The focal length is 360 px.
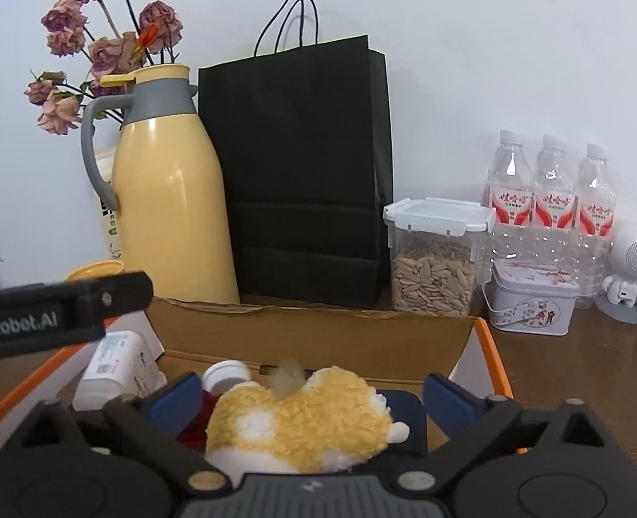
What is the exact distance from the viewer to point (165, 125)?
33.9 centimetres

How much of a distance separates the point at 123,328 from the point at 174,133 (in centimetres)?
20.9

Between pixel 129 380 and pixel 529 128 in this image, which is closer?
pixel 129 380

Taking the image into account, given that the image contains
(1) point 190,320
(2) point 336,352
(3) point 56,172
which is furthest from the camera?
(3) point 56,172

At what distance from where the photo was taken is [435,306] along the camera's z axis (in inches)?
15.42

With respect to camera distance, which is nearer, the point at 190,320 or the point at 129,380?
the point at 129,380

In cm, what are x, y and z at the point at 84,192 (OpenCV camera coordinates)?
(-58.4, -18.1, 74.8)

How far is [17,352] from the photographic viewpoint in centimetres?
8.5

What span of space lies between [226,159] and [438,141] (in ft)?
0.96

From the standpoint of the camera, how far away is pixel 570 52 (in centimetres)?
33.8

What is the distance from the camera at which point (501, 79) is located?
0.40 meters

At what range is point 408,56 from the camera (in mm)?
431

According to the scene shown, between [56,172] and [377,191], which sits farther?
[56,172]

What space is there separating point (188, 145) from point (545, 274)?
16.91 inches

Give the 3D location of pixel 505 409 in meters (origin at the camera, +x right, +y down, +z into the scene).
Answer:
(0.049, 0.038, 0.077)

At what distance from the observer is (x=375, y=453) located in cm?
16.7

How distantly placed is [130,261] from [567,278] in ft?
1.68

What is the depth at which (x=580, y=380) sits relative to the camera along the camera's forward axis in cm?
27.0

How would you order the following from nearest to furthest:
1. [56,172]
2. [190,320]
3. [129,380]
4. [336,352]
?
1. [129,380]
2. [336,352]
3. [190,320]
4. [56,172]

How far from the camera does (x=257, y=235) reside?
0.48m

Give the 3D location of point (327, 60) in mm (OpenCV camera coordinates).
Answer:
(11, -229, 365)

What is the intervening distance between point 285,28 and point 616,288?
2.036 feet

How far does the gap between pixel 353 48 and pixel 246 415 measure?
0.37m
